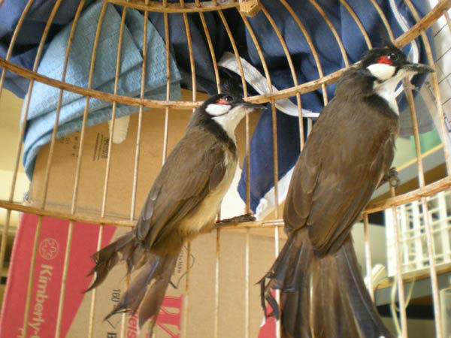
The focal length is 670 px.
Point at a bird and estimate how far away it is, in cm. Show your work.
Pixel: (177, 204)
Edges: (105, 319), (238, 92)
Size in pixels = sqrt((238 - 105)**2 + (319 - 92)**2) = 263 px
Real size ~ 16.5 cm
Depth = focal length * real size / size in pixels = 670 * 16.5 / 263 = 42.0 cm
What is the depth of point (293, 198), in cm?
37.2
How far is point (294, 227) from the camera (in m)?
0.37
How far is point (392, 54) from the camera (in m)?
0.38
